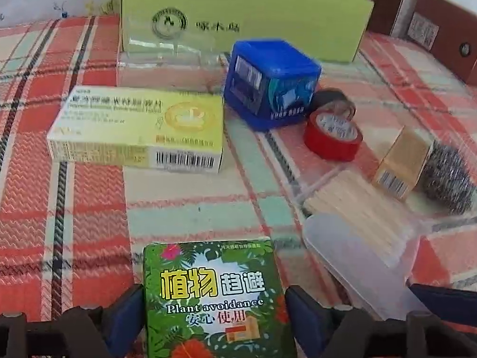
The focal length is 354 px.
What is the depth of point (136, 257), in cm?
18.5
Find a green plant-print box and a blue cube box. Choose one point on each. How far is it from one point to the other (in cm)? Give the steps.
Green plant-print box: at (216, 306), depth ≈ 13.4 cm
Blue cube box: at (272, 89), depth ≈ 24.0 cm
Difference across the image ≈ 12.9 cm
Depth difference = 24.0 - 13.4 = 10.6 cm
Total distance = sqrt(difference across the image^2 + depth difference^2) = sqrt(12.9^2 + 10.6^2) = 16.7 cm
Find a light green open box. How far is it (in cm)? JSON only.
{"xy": [243, 10], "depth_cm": 31.6}
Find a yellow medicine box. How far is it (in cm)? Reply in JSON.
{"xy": [139, 131], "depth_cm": 22.4}
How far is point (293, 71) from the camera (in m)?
0.237
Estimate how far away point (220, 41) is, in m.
0.340
